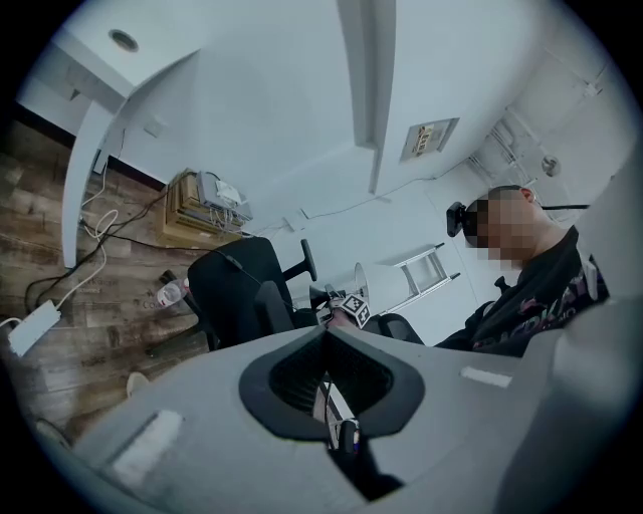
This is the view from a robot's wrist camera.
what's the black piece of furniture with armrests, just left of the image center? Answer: an office chair
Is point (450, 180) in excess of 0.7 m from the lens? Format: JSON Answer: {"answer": true}
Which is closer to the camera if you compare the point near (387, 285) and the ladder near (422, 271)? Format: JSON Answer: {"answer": "point near (387, 285)"}
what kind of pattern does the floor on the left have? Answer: wood plank grain
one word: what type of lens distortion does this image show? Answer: fisheye
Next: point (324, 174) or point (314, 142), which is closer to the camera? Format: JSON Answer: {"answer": "point (314, 142)"}
